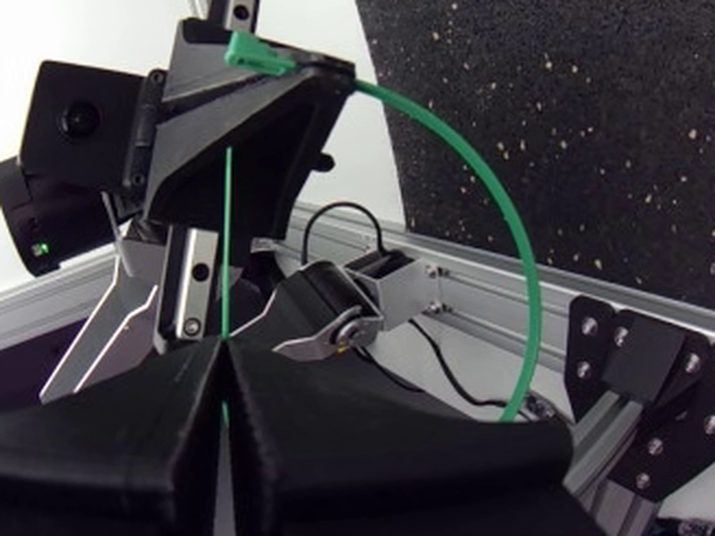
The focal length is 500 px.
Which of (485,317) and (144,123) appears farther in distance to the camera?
(485,317)

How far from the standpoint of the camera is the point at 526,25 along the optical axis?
31.2cm

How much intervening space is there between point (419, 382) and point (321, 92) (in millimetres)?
600

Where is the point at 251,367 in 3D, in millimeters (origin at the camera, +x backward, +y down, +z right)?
(-84, 17, -18)

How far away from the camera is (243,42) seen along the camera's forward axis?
3.57 inches

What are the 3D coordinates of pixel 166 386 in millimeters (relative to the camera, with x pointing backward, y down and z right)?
(-67, 18, -27)

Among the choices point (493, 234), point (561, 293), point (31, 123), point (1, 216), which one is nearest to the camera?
point (31, 123)

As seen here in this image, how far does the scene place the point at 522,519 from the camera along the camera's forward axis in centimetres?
4.3

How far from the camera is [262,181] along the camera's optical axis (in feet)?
0.51

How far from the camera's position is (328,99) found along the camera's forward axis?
0.10 meters

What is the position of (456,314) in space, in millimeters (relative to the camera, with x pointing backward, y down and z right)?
(-485, 47, 99)

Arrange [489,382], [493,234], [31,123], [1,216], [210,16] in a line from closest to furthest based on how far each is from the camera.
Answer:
[31,123]
[210,16]
[493,234]
[489,382]
[1,216]

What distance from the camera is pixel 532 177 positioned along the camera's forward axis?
372 millimetres

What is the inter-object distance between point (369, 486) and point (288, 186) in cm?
12.1

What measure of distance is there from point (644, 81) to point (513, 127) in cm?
12.3

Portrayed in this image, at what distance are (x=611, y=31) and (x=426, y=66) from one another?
7.30 inches

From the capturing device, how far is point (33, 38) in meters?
0.56

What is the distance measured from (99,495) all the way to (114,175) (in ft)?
0.54

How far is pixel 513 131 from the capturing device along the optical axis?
0.37 meters

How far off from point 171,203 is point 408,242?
1.259 feet

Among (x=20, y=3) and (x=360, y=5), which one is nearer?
(x=360, y=5)

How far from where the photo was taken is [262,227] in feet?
0.54

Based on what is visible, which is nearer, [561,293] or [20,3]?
[561,293]
